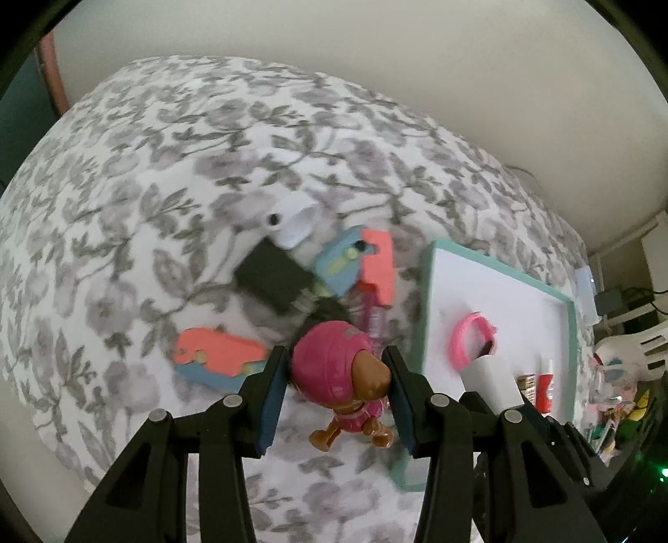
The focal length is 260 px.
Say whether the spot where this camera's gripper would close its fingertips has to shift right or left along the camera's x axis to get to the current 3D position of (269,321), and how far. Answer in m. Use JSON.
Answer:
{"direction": "left", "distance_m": 0.052}

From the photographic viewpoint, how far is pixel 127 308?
178mm

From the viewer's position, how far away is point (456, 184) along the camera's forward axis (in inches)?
12.03

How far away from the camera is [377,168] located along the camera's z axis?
0.924 feet

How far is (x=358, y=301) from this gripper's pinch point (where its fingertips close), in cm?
10.1

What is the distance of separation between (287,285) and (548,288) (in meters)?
0.334

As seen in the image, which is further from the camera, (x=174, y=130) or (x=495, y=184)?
(x=495, y=184)

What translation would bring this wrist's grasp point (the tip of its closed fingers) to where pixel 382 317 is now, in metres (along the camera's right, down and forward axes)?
(0.043, -0.009, 0.086)

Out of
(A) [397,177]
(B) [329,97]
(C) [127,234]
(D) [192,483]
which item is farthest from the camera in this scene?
(B) [329,97]

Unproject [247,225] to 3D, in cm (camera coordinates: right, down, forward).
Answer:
(-8.0, -5.7, 22.5)

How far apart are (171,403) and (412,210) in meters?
0.299

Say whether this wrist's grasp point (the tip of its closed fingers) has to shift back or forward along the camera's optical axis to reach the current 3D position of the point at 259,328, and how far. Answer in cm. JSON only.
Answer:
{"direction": "forward", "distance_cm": 7.1}

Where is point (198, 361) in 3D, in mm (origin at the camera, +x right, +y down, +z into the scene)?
(-99, 55, 166)

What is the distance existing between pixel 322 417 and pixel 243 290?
12.5cm

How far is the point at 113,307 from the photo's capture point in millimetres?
174

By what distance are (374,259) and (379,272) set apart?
0.012 m

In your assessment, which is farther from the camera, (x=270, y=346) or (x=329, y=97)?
(x=329, y=97)

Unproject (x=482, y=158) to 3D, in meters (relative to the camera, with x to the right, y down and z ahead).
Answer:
(0.262, -0.224, 0.351)

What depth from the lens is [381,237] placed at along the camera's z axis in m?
0.229

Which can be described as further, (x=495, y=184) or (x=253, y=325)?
(x=495, y=184)

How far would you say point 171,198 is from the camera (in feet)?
0.716

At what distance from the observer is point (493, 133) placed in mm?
350

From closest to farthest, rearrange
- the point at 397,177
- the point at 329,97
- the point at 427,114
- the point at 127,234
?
the point at 127,234, the point at 397,177, the point at 329,97, the point at 427,114

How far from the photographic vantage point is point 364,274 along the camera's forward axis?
0.215m

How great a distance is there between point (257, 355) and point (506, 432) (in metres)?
0.162

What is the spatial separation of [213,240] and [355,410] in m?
0.190

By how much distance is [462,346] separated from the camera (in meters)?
0.214
